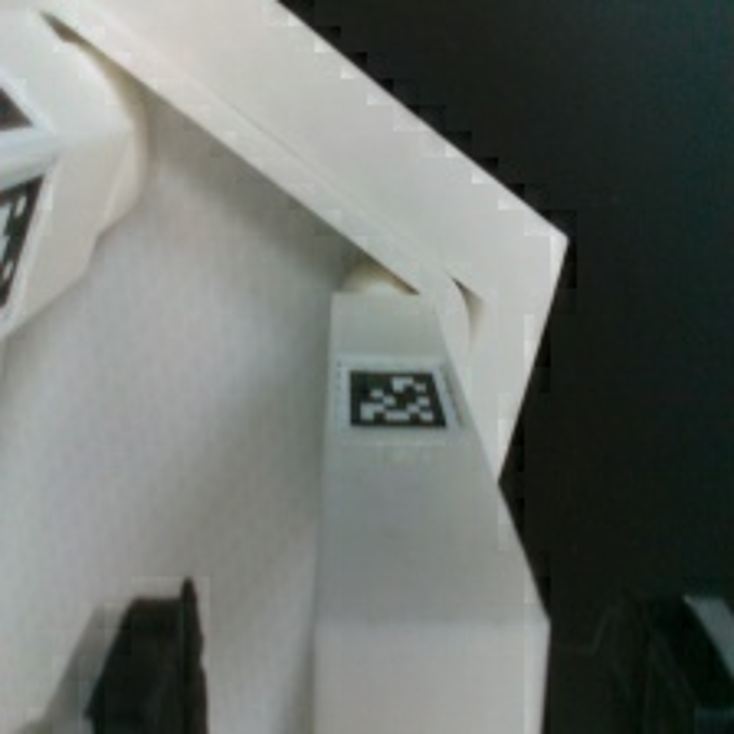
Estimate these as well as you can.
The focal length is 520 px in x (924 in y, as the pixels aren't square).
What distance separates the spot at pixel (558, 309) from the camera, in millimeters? 196
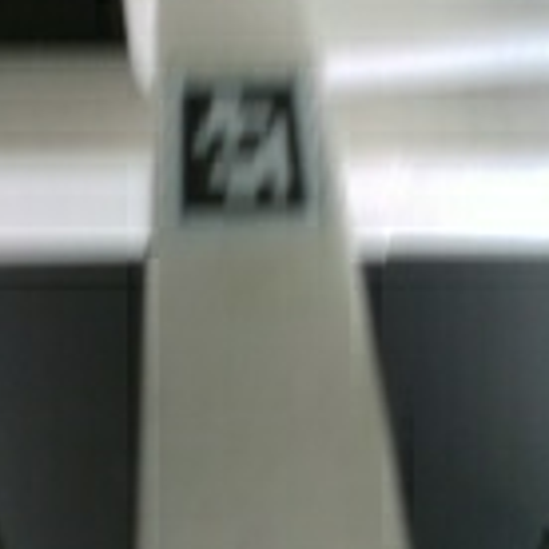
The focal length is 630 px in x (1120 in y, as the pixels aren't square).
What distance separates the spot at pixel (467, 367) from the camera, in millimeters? 264
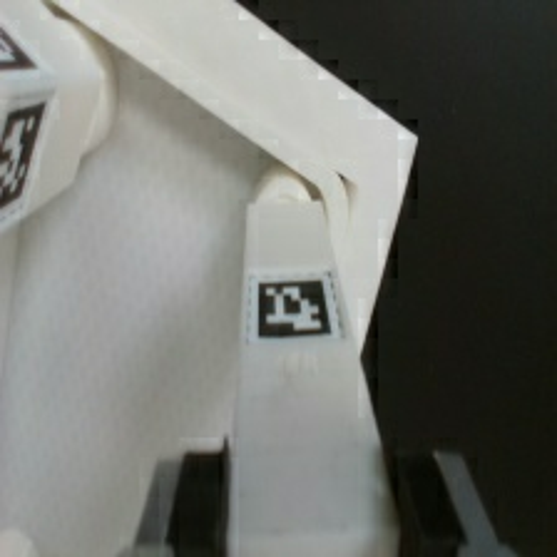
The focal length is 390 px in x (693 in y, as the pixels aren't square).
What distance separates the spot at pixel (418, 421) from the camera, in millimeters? 231
